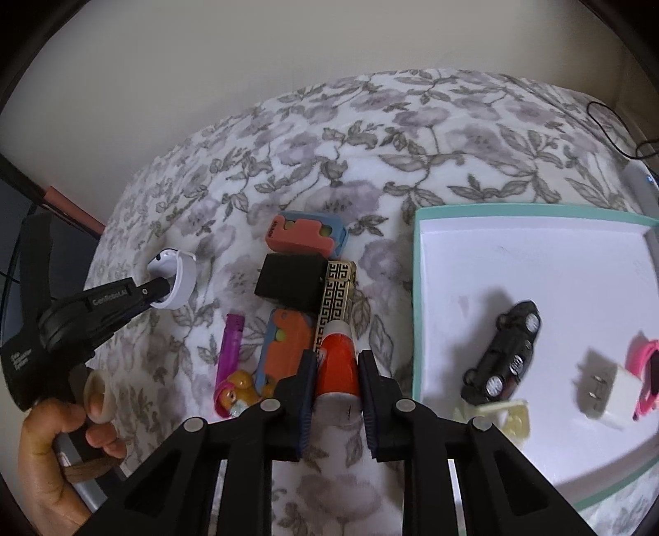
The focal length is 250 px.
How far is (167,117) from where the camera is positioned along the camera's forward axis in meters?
0.421

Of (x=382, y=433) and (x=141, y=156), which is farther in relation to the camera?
(x=141, y=156)

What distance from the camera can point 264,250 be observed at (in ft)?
0.805

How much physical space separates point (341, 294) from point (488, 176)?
0.580ft

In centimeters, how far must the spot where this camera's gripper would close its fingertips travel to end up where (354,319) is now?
6.7

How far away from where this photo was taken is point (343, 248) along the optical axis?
214 millimetres

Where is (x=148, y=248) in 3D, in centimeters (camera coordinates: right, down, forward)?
(-32.2, -7.3, 34.9)

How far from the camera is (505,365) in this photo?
0.116 metres

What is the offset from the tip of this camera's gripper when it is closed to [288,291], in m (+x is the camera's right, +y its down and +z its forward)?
(-0.035, -0.036, 0.058)

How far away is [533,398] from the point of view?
0.411ft

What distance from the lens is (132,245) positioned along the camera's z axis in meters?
0.386

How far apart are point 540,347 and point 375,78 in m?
0.420

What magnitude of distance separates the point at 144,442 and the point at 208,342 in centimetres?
20.1

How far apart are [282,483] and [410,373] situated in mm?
141

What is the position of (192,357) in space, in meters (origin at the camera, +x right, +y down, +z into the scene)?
(-0.153, 0.071, 0.237)

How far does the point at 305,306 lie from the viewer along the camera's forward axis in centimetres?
18.4

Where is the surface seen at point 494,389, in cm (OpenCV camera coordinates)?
(8.9, 5.4, 11.3)

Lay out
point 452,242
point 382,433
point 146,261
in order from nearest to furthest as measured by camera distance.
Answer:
point 382,433
point 452,242
point 146,261

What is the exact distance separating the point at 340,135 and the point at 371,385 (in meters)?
0.285

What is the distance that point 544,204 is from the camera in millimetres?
136

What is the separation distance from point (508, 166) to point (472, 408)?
219mm

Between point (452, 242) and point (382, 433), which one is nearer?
point (382, 433)

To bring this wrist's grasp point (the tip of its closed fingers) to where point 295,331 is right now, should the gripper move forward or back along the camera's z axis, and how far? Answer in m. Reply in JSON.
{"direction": "forward", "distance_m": 0.053}

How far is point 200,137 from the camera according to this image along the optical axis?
1.434 feet

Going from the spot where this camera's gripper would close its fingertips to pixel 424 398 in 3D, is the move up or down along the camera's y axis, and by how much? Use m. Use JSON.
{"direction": "down", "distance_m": 0.037}

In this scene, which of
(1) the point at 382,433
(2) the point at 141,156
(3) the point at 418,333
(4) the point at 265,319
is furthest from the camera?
(2) the point at 141,156

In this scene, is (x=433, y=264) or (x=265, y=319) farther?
(x=265, y=319)
